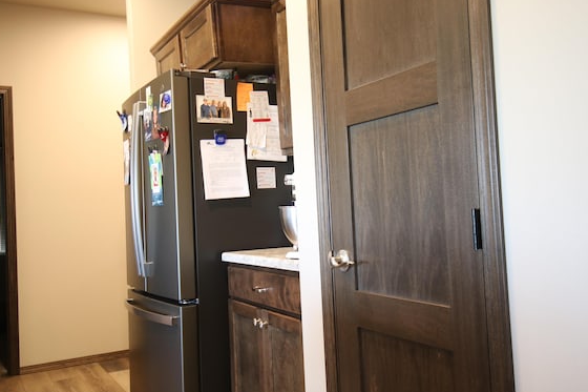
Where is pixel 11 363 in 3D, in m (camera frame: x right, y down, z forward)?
(-2.00, 1.18, 3.88)

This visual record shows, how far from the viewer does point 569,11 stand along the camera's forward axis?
3.19ft

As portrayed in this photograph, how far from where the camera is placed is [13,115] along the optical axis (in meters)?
3.97

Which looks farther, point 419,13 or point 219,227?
point 219,227

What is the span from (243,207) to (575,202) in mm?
1749

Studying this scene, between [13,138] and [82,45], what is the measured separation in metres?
0.88

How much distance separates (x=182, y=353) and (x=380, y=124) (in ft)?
4.79

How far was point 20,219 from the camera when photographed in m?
3.96

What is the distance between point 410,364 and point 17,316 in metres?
3.41

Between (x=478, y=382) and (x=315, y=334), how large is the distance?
0.65 meters

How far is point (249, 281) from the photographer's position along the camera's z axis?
2.27 metres

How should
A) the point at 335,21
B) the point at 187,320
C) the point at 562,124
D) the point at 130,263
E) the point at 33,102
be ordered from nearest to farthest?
1. the point at 562,124
2. the point at 335,21
3. the point at 187,320
4. the point at 130,263
5. the point at 33,102

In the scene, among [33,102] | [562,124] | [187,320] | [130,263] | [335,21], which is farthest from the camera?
[33,102]

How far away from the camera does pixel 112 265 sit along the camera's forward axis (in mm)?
4234

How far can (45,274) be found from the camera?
402cm

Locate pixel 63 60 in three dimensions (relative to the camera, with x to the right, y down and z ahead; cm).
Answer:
(-174, -102, 416)

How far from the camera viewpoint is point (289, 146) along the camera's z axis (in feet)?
8.24

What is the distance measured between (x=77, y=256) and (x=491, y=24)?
3.71m

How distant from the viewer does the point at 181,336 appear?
2385mm

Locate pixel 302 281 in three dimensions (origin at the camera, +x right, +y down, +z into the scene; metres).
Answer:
(0.03, 0.28, 1.80)

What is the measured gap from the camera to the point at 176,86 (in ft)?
7.99

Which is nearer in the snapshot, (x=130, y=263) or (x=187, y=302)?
(x=187, y=302)
